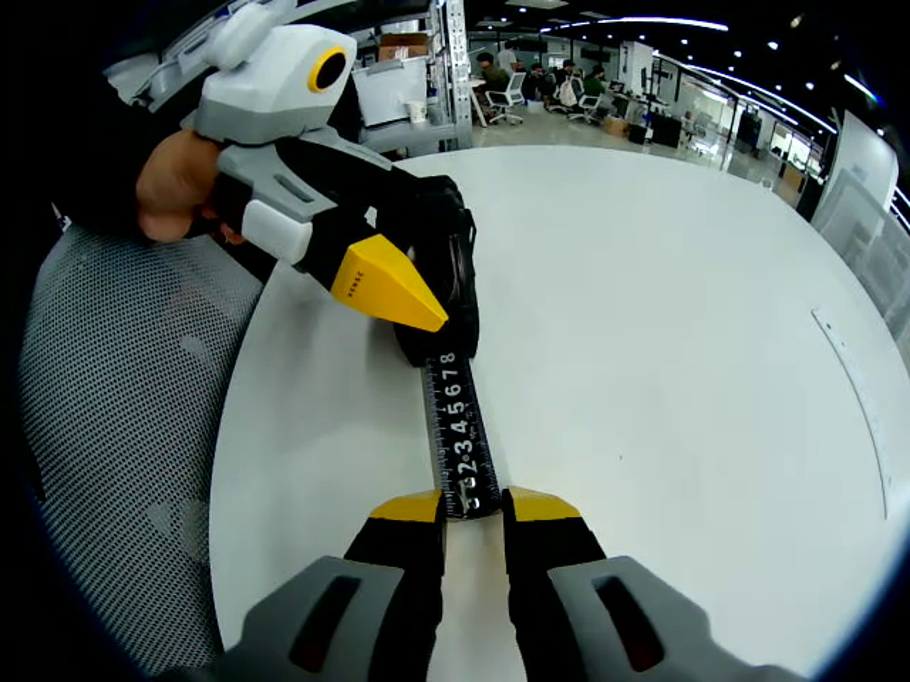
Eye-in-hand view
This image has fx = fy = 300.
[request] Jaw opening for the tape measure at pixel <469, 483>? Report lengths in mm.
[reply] 24 millimeters.
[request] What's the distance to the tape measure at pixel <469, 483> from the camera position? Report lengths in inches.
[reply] 4.4 inches.
